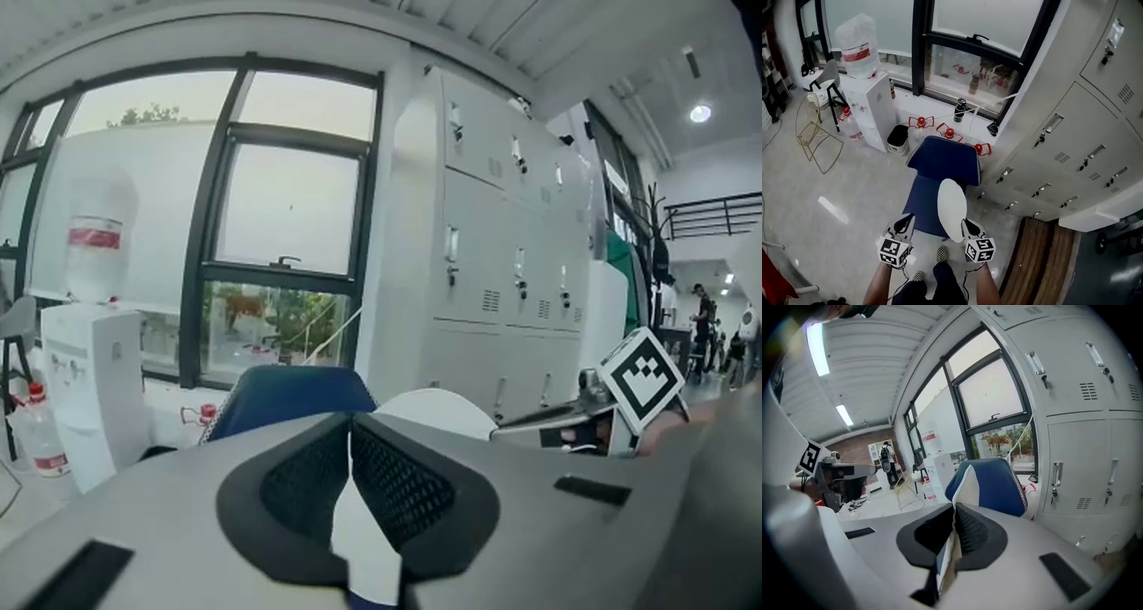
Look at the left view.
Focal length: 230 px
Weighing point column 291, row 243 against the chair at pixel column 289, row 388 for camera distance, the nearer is the chair at pixel column 289, row 388.
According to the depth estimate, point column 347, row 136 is 1283 millimetres from the camera.
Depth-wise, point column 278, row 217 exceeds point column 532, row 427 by 984 millimetres.
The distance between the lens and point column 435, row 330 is 662 millimetres.
